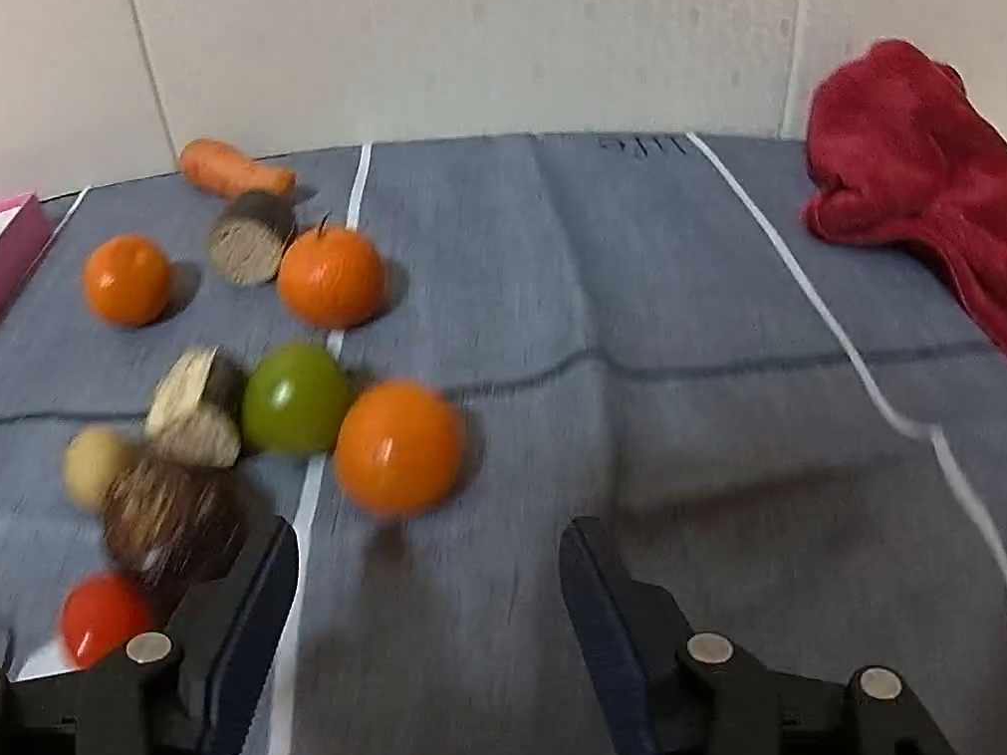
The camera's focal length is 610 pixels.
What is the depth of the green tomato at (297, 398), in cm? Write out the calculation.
True span ≈ 3.2 cm
Opposite edges: (288, 453), (307, 343)
Span in pixels = √((307 − 288)² + (453 − 343)²) = 112 px
Depth = focal length × true span ÷ span in pixels = 610 × 3.2 ÷ 112 = 17.4 cm
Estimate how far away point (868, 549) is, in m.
0.13
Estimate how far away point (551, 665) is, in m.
0.13
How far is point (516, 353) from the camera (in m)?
0.21
